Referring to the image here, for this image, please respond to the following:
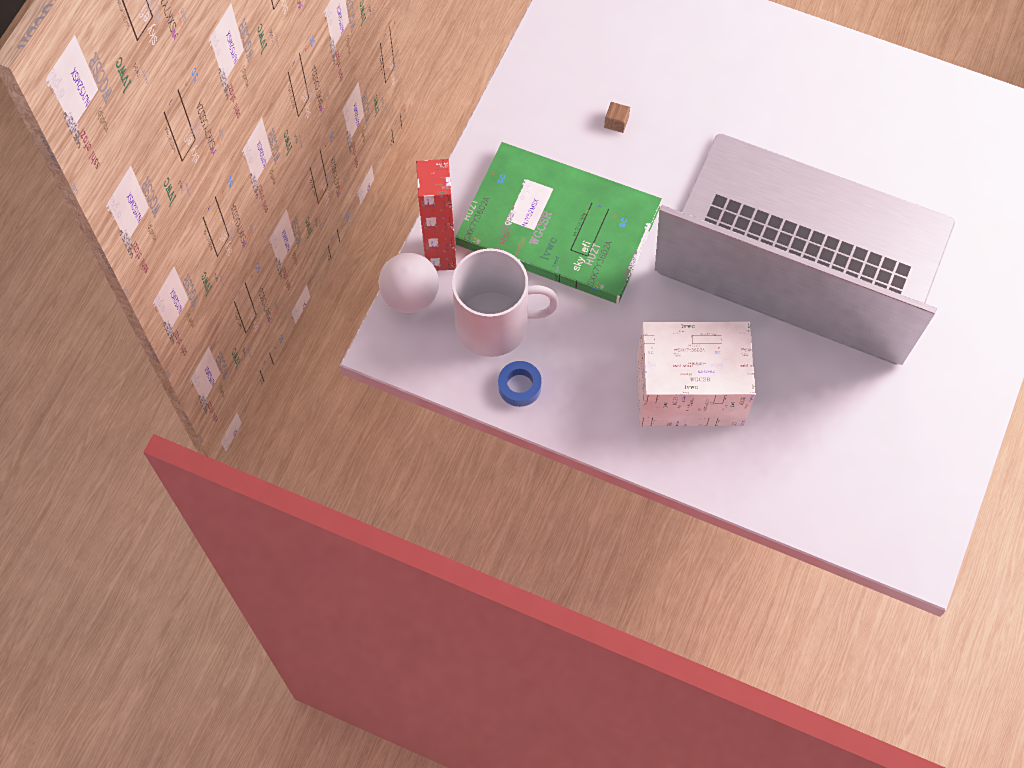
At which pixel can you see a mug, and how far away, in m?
(494,293), 1.957 m

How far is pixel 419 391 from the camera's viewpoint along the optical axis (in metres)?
1.908

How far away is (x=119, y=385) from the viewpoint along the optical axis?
265.5cm

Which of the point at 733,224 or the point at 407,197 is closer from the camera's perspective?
the point at 733,224

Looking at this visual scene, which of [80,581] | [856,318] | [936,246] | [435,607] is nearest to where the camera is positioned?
[435,607]

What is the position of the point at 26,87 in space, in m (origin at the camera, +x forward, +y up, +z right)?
(1.580, 0.301, -0.493)

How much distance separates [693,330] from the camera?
1832 mm

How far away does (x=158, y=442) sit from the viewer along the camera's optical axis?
1449mm

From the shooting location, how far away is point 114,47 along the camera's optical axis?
5.649 feet

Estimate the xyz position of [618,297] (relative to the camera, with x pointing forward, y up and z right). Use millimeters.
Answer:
(1938, 108, 133)

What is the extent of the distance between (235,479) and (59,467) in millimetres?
1267

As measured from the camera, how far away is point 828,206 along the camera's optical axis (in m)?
1.997

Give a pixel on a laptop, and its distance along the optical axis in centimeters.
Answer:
[815,232], 198.1 centimeters

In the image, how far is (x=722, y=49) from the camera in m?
2.108

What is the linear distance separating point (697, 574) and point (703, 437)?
0.686m

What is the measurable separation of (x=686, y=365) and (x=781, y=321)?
0.643 feet

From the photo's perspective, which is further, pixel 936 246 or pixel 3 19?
pixel 3 19

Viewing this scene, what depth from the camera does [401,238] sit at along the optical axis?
276.8 cm

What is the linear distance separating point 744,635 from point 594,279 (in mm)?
801
